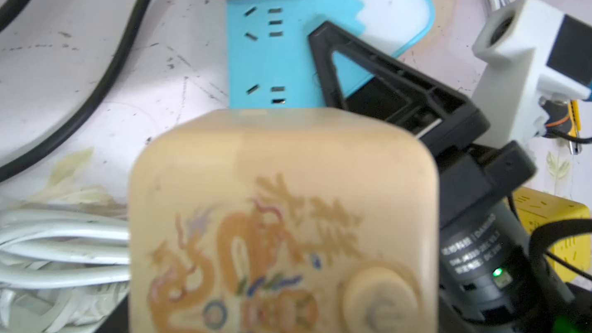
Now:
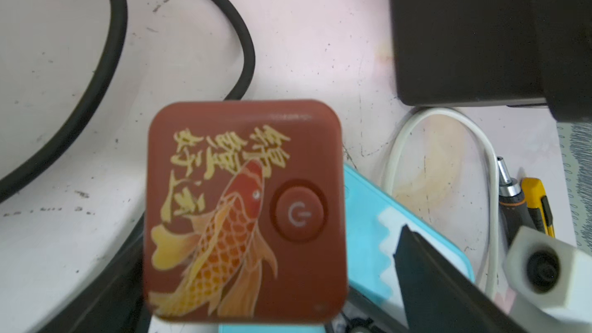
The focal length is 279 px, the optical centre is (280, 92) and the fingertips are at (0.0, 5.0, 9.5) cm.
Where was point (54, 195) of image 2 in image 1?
[43, 35]
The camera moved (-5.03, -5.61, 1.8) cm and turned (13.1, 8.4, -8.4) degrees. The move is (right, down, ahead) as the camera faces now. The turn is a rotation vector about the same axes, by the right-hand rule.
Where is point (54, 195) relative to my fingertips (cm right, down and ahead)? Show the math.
In image 1: (43, 35)
Lens distortion: small
Corrected for the turn = (43, 35) rotated by (-13.1, -8.4, 8.4) degrees = (-18, 55)
Disparity in y = 55 - 195 = -140 px
Pixels from centre = 55 - 92 = -37 px
Depth = (focal length * move down - pixels from centre * move ahead) / disparity = (279 * (-5.61) - (-37) * 1.8) / (-140) = (-1565.19 - (-66.6)) / (-140) = -1498.59 / (-140) = 10.7 cm
Right of the camera ≈ -8.7 cm
Down from the camera ≈ 3.7 cm
From the fingertips = (right, down, depth) - fingertips = (-8.7, 3.7, 10.7) - (0.0, 5.0, 9.5) = (-8.7, -1.3, 1.2) cm
Between the fingers? no
